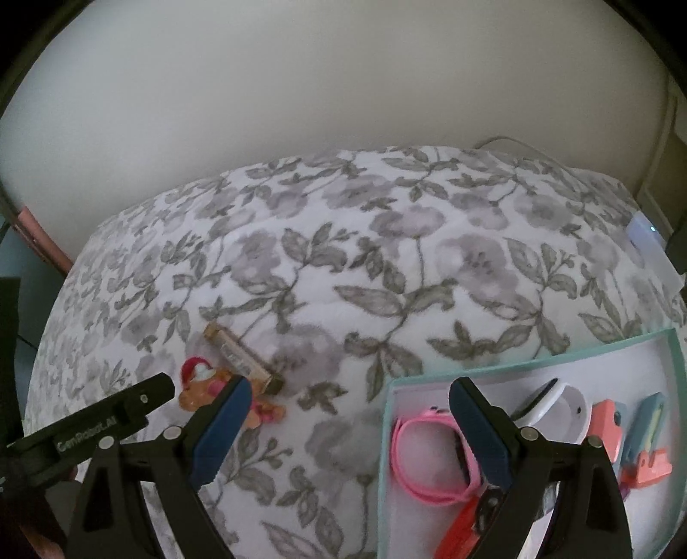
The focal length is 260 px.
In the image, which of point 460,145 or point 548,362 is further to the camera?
point 460,145

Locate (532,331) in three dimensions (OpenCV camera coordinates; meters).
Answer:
(0.139, 0.022, 0.163)

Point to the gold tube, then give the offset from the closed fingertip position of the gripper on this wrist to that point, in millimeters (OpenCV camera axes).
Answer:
(242, 359), offset (-77, 4, 48)

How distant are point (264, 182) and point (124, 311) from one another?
266 mm

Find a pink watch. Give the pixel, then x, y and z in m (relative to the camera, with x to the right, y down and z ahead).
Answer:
(424, 456), at (0.047, 0.093, 0.138)

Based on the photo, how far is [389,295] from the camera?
20.0cm

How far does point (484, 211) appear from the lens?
0.228 m

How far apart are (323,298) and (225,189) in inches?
10.71

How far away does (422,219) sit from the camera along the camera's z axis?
0.768 feet

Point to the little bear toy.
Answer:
(214,387)

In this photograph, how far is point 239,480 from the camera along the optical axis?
14.8 cm

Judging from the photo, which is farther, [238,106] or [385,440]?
[238,106]

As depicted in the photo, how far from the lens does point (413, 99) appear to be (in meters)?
0.273

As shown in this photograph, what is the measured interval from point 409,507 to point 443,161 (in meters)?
0.349

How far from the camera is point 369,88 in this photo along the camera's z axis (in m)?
0.270

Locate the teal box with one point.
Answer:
(528, 359)

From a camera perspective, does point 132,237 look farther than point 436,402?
Yes

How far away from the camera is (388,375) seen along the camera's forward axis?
17.2cm

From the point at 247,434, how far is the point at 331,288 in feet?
0.433

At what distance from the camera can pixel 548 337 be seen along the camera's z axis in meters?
0.158

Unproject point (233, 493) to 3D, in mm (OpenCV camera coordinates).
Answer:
(-84, 140, 143)
